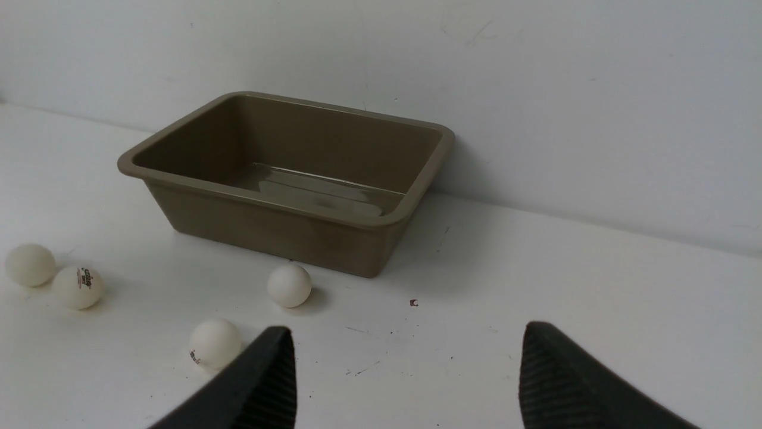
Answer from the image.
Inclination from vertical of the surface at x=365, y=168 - 0°
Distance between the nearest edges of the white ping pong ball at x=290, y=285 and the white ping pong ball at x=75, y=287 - 16 cm
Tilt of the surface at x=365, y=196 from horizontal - 0°
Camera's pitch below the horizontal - 34°
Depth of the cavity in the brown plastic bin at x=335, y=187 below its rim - 9 cm
